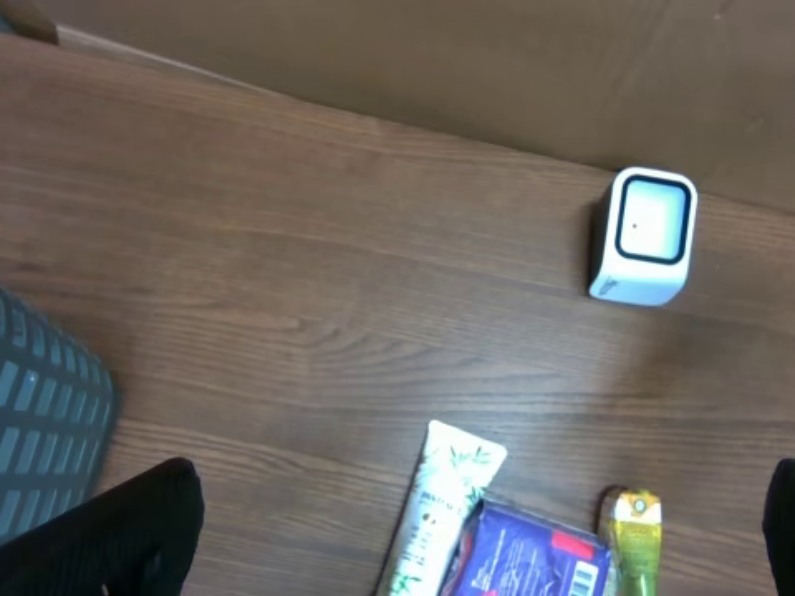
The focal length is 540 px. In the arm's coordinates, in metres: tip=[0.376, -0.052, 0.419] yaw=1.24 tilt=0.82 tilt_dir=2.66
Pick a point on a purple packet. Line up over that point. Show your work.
Purple packet: at (525, 557)
Where the gripper would land: (393, 492)
Offset right in the picture ≈ 0.109 m
Offset up in the picture ≈ -0.048 m
Picture right, in the arm's axes = (cos(yaw), sin(yaw)) = (cos(1.24), sin(1.24)) = (0.325, 0.946)
Picture up, in the arm's axes = (-sin(yaw), cos(yaw)) = (-0.946, 0.325)
Move = offset right * picture right + offset up * picture up = 0.109 * (0.325, 0.946) + (-0.048) * (-0.946, 0.325) = (0.081, 0.088) m
Target = tip + move = (0.376, -0.052) + (0.081, 0.088) = (0.457, 0.036) m
Length of the move = sqrt(0.081^2 + 0.088^2) = 0.120 m
Lined up to begin with (within 0.02 m)? 0.120 >= 0.02, so no
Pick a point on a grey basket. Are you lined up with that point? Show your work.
Grey basket: at (28, 391)
Where the gripper would land: (393, 492)
Offset right in the picture ≈ -0.235 m
Offset up in the picture ≈ 0.054 m
Picture right, in the arm's axes = (cos(yaw), sin(yaw)) = (cos(1.24), sin(1.24)) = (0.325, 0.946)
Picture up, in the arm's axes = (-sin(yaw), cos(yaw)) = (-0.946, 0.325)
Move = offset right * picture right + offset up * picture up = -0.235 * (0.325, 0.946) + 0.054 * (-0.946, 0.325) = (-0.127, -0.205) m
Target = tip + move = (0.376, -0.052) + (-0.127, -0.205) = (0.249, -0.257) m
Length of the move = sqrt((-0.127)^2 + (-0.205)^2) = 0.241 m
Lined up (within 0.02 m)? 0.241 >= 0.02, so no
